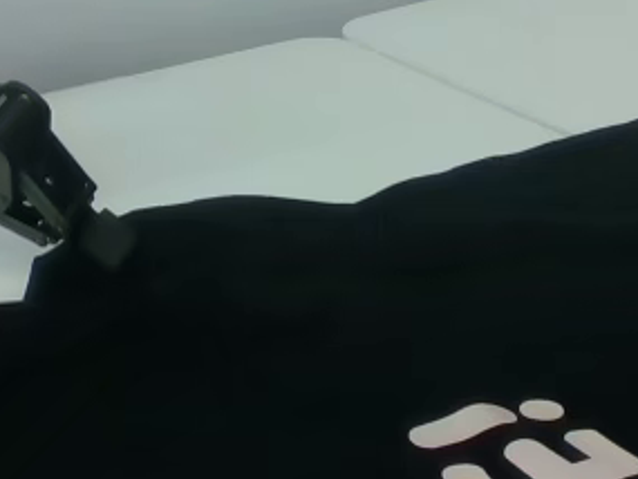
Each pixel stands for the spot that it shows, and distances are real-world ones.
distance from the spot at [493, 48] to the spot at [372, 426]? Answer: 15.7 inches
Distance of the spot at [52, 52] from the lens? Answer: 32.2 inches
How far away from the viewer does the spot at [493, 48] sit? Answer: 30.8 inches
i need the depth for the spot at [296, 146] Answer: 26.2 inches
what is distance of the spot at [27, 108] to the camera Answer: 20.0 inches
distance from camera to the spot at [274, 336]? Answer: 19.0 inches
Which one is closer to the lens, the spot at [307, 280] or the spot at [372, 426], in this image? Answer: the spot at [372, 426]
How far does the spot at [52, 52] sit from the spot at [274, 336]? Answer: 15.5 inches
